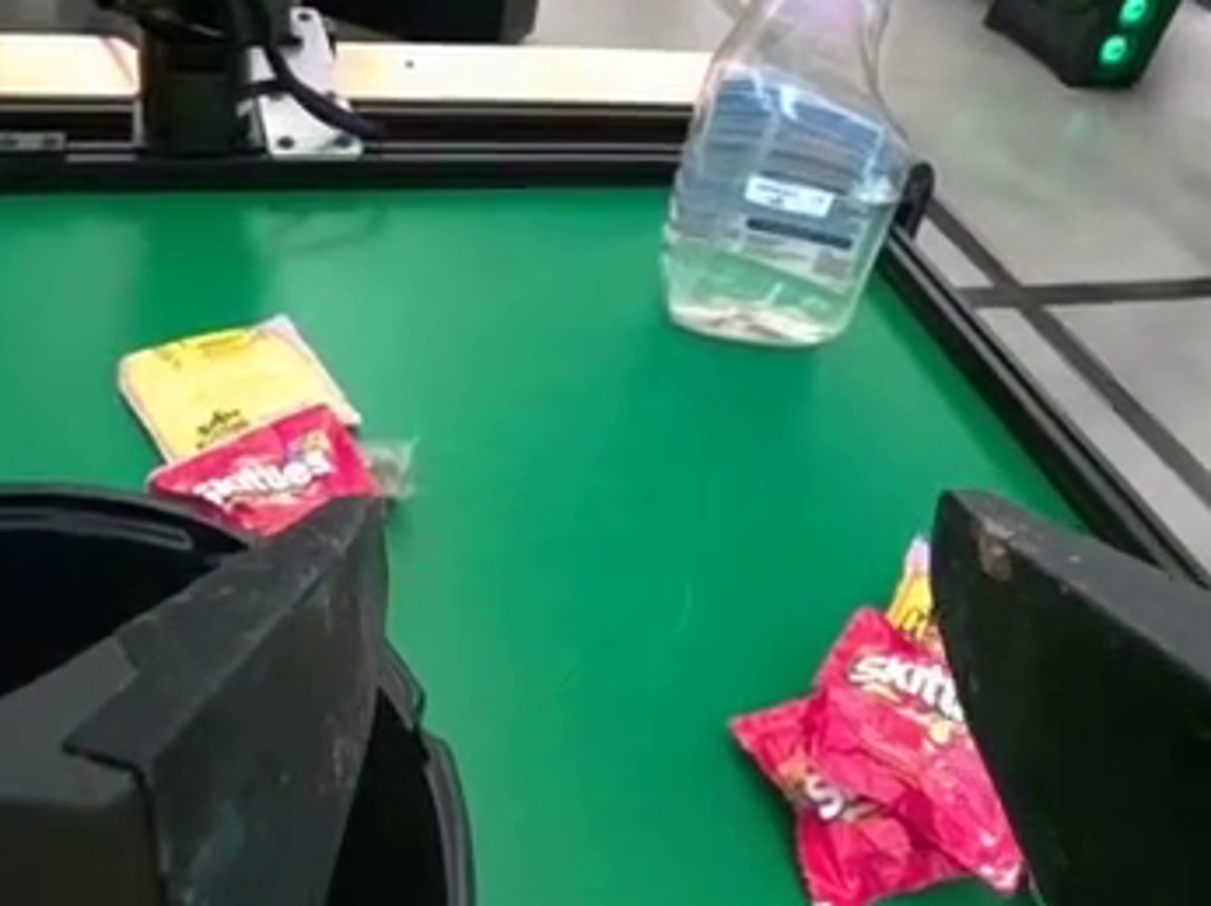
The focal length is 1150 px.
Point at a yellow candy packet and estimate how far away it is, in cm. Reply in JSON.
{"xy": [222, 383], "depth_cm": 47.5}
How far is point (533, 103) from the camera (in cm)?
70.7
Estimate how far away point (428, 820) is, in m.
0.211
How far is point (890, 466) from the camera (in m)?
0.511
